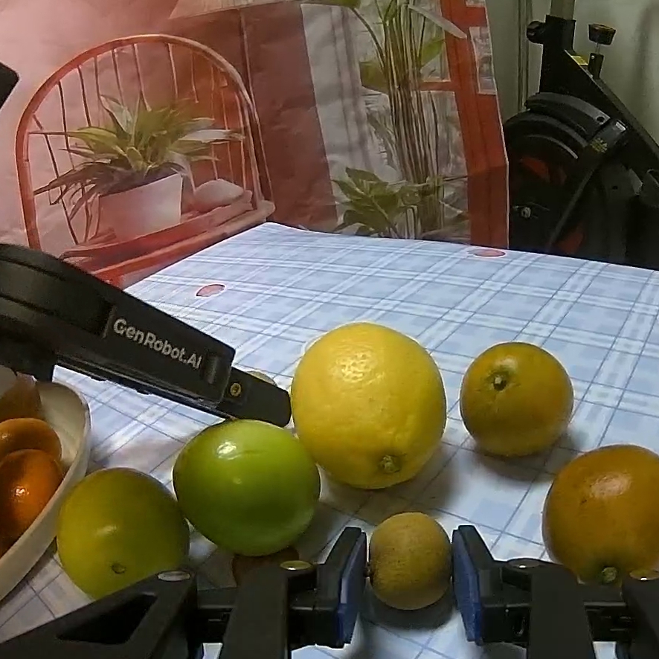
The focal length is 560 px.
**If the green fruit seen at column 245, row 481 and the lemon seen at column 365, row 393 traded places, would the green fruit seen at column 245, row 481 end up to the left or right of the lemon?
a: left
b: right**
b

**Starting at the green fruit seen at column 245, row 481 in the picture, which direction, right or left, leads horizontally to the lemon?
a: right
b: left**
a

